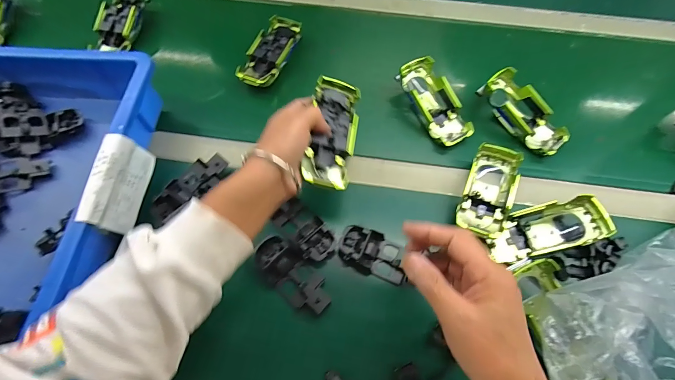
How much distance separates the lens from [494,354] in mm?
208

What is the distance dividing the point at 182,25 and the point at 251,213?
0.475 meters

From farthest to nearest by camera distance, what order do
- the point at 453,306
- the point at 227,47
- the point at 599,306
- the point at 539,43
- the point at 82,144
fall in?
the point at 227,47 → the point at 539,43 → the point at 82,144 → the point at 599,306 → the point at 453,306

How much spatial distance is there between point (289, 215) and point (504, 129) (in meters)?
0.338

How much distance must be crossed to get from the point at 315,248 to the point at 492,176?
0.248m

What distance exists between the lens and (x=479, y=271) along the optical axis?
23.2 centimetres

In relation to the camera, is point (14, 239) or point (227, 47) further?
point (227, 47)

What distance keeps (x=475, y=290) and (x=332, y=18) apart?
50.4 centimetres

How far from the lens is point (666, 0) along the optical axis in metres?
0.766

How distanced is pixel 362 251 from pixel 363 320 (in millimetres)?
83

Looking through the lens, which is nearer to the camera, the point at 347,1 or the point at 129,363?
the point at 129,363

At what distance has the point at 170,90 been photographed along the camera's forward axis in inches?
18.27

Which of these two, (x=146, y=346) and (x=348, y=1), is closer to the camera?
(x=146, y=346)

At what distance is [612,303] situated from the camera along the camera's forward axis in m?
0.289

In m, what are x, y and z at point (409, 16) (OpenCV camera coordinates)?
(0.130, -0.311, 0.565)

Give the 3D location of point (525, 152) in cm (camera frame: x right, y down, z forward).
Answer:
(26.6, -5.3, 44.3)

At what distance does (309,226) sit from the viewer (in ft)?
1.248

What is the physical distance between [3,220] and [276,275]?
0.330m

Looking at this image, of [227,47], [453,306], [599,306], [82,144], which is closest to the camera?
[453,306]

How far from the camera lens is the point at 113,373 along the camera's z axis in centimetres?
22.0

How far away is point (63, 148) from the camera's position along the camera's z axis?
0.417m

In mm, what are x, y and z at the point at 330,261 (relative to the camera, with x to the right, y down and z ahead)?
(-9, 85, 371)

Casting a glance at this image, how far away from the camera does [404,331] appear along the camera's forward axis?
35.7 cm
